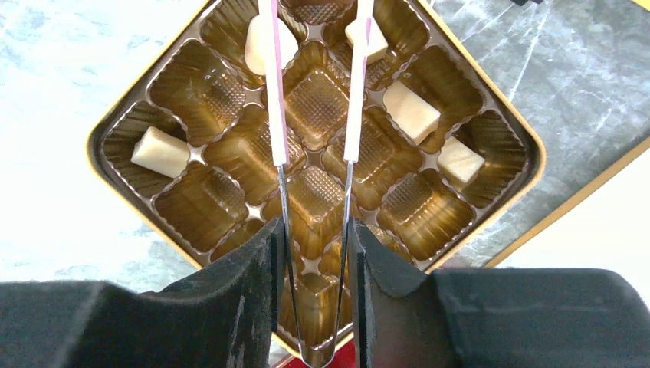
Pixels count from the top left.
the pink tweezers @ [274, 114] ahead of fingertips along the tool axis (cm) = 2
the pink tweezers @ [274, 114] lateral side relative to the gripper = left
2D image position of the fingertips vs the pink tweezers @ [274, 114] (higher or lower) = lower
